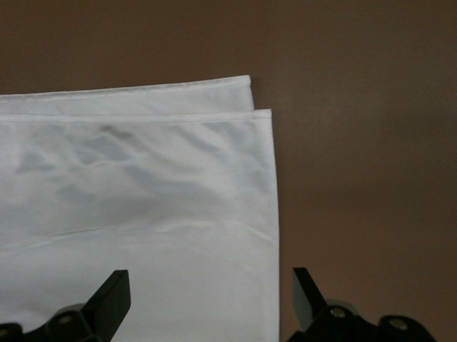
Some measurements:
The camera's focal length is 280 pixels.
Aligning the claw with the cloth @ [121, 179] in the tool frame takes 11.9 cm to the left and 3.0 cm up.
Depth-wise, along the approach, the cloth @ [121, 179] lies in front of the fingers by 17.7 cm.
